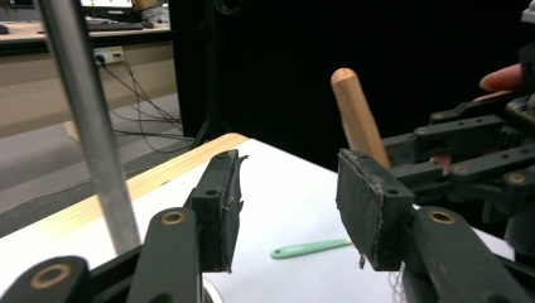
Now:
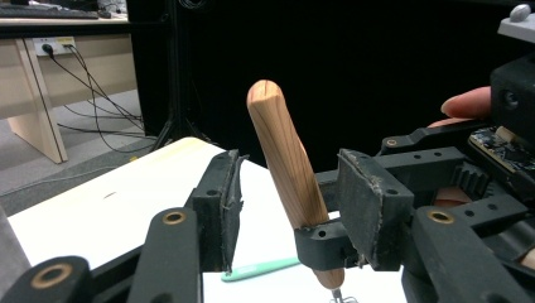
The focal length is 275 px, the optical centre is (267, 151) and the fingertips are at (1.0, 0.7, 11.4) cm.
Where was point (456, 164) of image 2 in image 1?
[495, 127]
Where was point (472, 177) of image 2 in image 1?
[510, 136]
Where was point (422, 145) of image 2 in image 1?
[465, 115]
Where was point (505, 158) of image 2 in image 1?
out of view
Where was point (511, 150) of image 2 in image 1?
out of view
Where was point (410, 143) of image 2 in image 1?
[455, 115]
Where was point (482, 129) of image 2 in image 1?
[519, 98]
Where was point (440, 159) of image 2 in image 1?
[482, 124]
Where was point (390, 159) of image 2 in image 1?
[438, 127]
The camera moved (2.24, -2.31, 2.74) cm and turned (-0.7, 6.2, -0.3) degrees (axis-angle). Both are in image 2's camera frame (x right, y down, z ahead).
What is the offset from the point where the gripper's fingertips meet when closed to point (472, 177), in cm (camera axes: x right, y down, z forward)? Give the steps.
In image 1: (510, 136)
Lens distortion: small
Corrected for the turn = (510, 136) rotated by (0.7, -6.2, 0.3) degrees = (462, 135)
Disparity in y = 135 - 177 = -42 px
Pixels from centre = 135 - 151 = -16 px
Depth = (focal length * move down - pixels from centre * move ahead) / disparity = (275 * (-2.31) - (-16) * 2.74) / (-42) = (-635.25 - (-43.84)) / (-42) = -591.41 / (-42) = 14.1 cm
Right of the camera ~ 10.7 cm
Down from the camera ~ 1.3 cm
Offset = (right, down, depth) - fingertips = (10.7, 1.3, 14.1) - (1.0, 0.7, 11.4) = (9.7, 0.6, 2.7) cm
Between the fingers? no
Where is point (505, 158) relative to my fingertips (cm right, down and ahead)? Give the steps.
In image 1: out of view, so can't triangulate
Depth ~ 12.2 cm
Right of the camera = (x - centre x) * depth / focal length = (505 - 267) * 12.2 / 275 = 10.6 cm
Down from the camera = (y - centre y) * depth / focal length = (158 - 151) * 12.2 / 275 = 0.3 cm
Offset = (right, down, depth) - fingertips = (10.6, 0.3, 12.2) - (1.0, 0.7, 11.4) = (9.6, -0.4, 0.8) cm
Between the fingers? no
